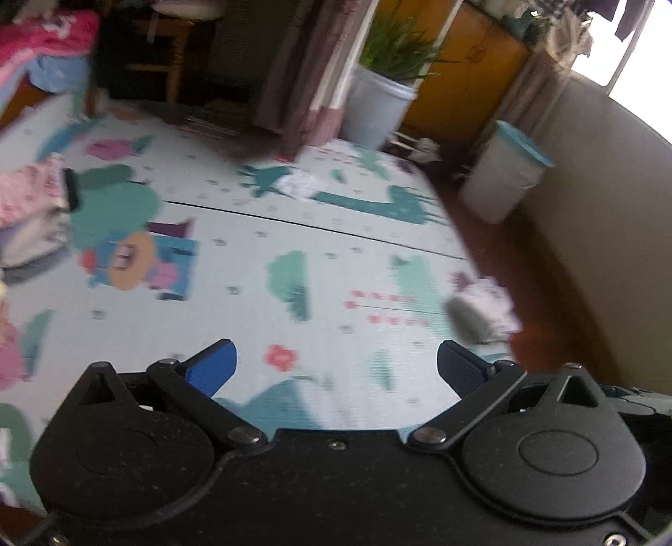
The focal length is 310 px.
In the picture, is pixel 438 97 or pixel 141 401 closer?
pixel 141 401

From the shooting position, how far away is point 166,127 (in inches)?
37.39

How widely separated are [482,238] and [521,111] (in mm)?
930

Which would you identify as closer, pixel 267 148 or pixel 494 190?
pixel 267 148

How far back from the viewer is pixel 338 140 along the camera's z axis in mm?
1334

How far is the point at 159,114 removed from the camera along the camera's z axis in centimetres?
99.5

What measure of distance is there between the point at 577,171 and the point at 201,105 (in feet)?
5.99

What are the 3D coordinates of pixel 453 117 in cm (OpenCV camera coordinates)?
(68.4, -90.9, 159.9)

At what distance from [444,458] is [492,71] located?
1.97m

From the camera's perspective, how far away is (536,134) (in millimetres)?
1436

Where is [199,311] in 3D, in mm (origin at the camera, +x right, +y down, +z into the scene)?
(-267, 77, 567)

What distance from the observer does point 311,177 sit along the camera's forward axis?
1030 mm

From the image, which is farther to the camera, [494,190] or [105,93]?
[494,190]

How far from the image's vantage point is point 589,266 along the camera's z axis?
3.687ft

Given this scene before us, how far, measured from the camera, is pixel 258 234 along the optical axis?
0.76 meters

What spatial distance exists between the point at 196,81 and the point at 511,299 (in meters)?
1.61

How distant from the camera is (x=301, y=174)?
3.371 ft

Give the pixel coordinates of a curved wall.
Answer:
[609, 231]
